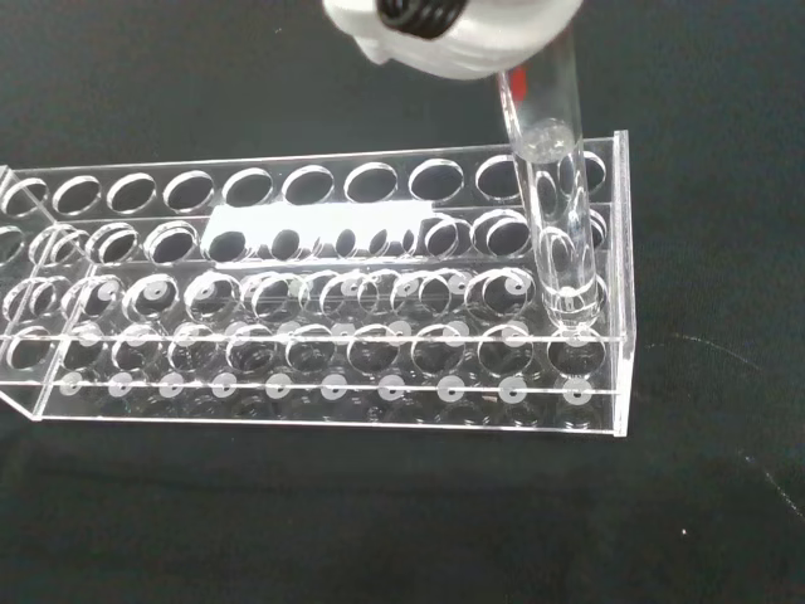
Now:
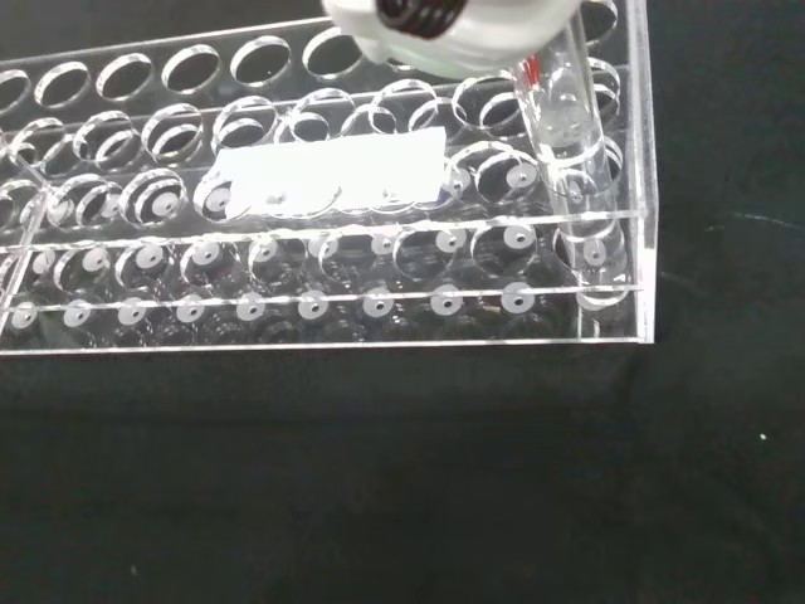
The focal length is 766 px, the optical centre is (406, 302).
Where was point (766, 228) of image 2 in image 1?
[723, 341]
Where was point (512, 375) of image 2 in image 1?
[506, 458]
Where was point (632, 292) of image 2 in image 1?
[610, 395]
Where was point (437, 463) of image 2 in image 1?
[439, 534]
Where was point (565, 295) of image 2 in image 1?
[554, 393]
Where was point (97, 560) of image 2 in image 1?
out of view
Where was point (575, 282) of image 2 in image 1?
[564, 384]
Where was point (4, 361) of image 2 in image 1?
[51, 423]
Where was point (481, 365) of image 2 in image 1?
[479, 448]
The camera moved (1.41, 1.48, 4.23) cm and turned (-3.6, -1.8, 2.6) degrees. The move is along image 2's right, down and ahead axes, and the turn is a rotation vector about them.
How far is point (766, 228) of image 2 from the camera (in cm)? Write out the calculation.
Match in image 1: (723, 341)
Lens distortion: small
With the camera's turn undone = (723, 341) rotated by (3.6, 1.8, -2.6) degrees = (752, 278)
Disparity in y = 278 − 228 = 50 px
Pixels from centre = 278 − 302 = -24 px
Depth = (focal length × move down − pixels from centre × move ahead) / disparity = (766 × 1.48 − (-24) × 4.23) / 50 = (1133.68 − (-101.52)) / 50 = 1235.2 / 50 = 24.7 cm
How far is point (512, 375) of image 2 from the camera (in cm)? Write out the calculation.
Match in image 1: (506, 458)
Lens distortion: small
With the camera's turn undone = (506, 458) rotated by (3.6, 1.8, -2.6) degrees = (535, 404)
Disparity in y = 404 − 375 = 29 px
Pixels from centre = 404 − 302 = 102 px
Depth = (focal length × move down − pixels from centre × move ahead) / disparity = (766 × 1.48 − 102 × 4.23) / 29 = (1133.68 − 431.46) / 29 = 702.22 / 29 = 24.2 cm
